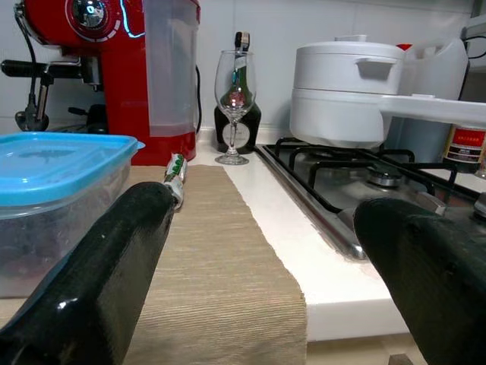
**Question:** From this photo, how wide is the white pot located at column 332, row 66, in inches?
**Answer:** Approximately 2.9 inches.

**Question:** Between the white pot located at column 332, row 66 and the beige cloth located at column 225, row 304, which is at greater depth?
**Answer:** That would be the white pot.

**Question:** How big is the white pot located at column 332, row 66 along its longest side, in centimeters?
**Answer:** Looks like 17.3 centimeters.

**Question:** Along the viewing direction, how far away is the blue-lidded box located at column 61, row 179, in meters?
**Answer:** That's 0.177 meters.

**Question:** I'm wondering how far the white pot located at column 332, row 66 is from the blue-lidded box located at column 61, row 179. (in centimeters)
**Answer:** It's about 43.9 centimeters.

